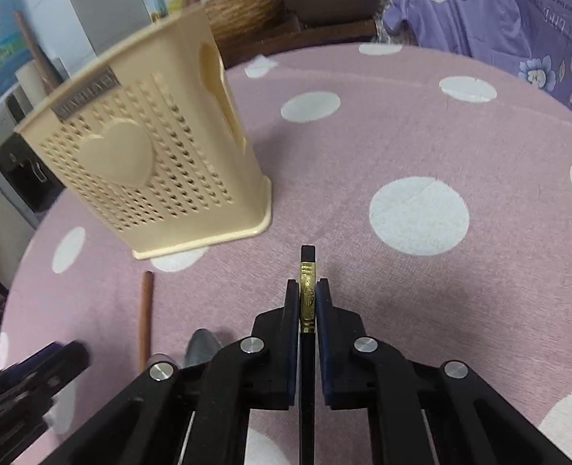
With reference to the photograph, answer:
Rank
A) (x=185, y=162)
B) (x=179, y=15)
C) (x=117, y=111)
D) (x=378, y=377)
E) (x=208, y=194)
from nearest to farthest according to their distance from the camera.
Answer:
(x=378, y=377), (x=179, y=15), (x=117, y=111), (x=185, y=162), (x=208, y=194)

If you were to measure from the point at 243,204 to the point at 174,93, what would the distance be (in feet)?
0.293

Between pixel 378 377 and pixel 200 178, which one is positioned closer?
pixel 378 377

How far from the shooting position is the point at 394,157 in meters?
0.222

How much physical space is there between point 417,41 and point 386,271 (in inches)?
24.37

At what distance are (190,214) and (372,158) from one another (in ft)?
0.491

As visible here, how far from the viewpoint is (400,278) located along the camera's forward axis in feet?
0.528

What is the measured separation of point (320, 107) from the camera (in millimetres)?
303

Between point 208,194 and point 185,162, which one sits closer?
point 185,162

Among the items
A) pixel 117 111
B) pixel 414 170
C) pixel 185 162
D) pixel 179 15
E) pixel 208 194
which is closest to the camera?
pixel 179 15

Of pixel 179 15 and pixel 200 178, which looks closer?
pixel 179 15

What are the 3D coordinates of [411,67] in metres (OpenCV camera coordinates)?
(0.162, -0.216, 0.315)

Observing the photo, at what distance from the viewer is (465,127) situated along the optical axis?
0.722ft

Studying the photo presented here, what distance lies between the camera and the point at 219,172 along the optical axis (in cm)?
17.0

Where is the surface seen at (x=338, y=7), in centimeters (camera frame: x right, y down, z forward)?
(10.8, -49.4, 49.8)

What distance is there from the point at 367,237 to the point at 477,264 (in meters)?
0.074

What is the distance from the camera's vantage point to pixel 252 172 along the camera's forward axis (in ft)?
0.671

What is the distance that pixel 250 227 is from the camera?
21.2 centimetres

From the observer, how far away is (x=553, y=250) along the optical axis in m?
0.130

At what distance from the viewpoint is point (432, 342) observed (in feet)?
0.435

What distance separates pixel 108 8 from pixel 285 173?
102.3cm

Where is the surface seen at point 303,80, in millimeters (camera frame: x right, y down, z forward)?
(22, -203, 357)

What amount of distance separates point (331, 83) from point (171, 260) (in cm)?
27.9
